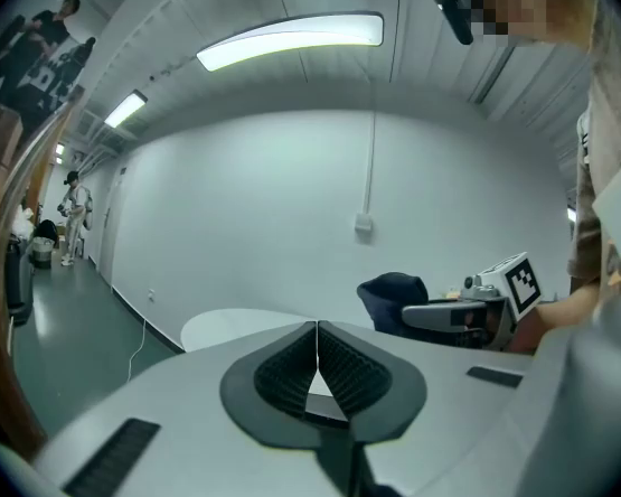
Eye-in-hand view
Q: Where in the image can you see any cloth?
A: (394, 294)
